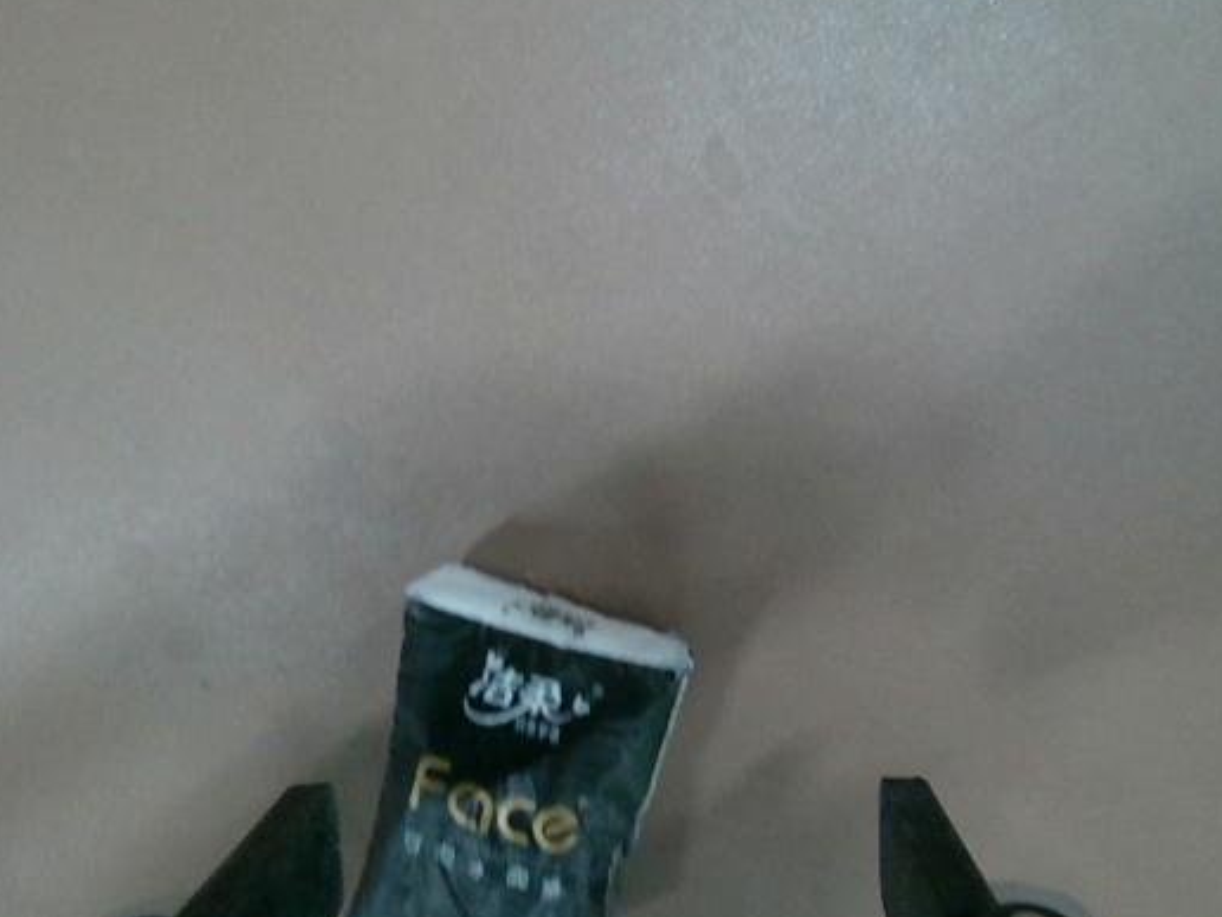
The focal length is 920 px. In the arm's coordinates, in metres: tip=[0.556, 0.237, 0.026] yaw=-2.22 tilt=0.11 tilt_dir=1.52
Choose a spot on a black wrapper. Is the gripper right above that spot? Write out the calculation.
Black wrapper: pixel (517, 811)
Spot straight below the gripper: (611, 793)
Offset right in the picture ≈ -0.018 m
Offset up in the picture ≈ -0.003 m
Picture right, in the arm's axes = (cos(yaw), sin(yaw)) = (cos(-2.22), sin(-2.22)) = (-0.605, -0.797)
Picture up, in the arm's axes = (-sin(yaw), cos(yaw)) = (0.797, -0.605)
Move = offset right × picture right + offset up × picture up = -0.018 × (-0.605, -0.797) + (-0.003) × (0.797, -0.605) = (0.008, 0.016) m
New position = tip + move = (0.556, 0.237) + (0.008, 0.016) = (0.564, 0.253) m
Length of the move = √(0.008² + 0.016²) = 0.018 m
Lined up (within 0.02 m)? 0.018 < 0.02, so yes
